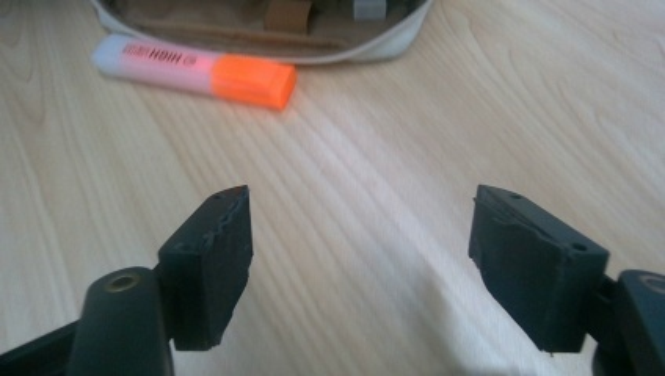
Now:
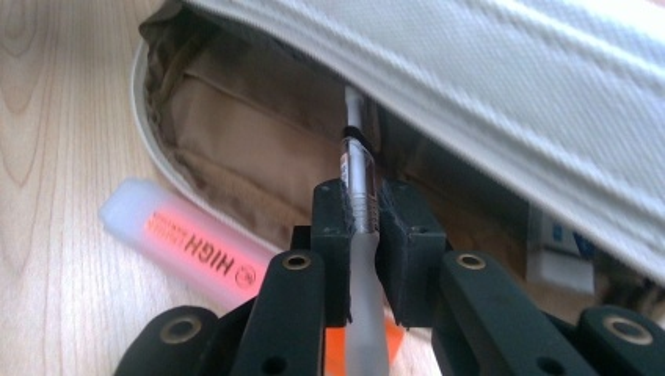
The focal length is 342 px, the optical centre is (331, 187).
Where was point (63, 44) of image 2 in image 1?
[34, 1]
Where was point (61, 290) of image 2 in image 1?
[72, 122]
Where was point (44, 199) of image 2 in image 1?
[46, 83]
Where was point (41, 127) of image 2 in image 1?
[32, 48]
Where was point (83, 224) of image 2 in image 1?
[78, 87]
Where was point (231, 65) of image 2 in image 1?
out of view
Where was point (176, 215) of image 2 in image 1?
[137, 44]
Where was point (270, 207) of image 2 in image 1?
[200, 28]
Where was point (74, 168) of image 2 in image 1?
[63, 61]
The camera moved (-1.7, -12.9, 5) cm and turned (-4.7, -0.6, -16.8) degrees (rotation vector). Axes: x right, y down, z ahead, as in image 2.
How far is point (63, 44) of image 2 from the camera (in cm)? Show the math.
Match in image 1: (34, 1)
Lens distortion: small
Corrected for the turn = (34, 1) rotated by (4.7, 0.6, 16.8) degrees = (96, -119)
Disparity in y = -119 - 44 = -163 px
Pixels from centre = -119 - 187 = -306 px
Depth = (focal length * move down - pixels from centre * move ahead) / disparity = (342 * (-12.9) - (-306) * 5) / (-163) = (-4411.8 - (-1530)) / (-163) = -2881.8 / (-163) = 17.7 cm
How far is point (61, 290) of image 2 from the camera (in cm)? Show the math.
Match in image 1: (72, 122)
Lens distortion: small
Corrected for the turn = (72, 122) rotated by (4.7, 0.6, 16.8) degrees = (105, 20)
Disparity in y = 20 - 290 = -270 px
Pixels from centre = 20 - 187 = -167 px
Depth = (focal length * move down - pixels from centre * move ahead) / disparity = (342 * (-12.9) - (-167) * 5) / (-270) = (-4411.8 - (-835)) / (-270) = -3576.8 / (-270) = 13.2 cm
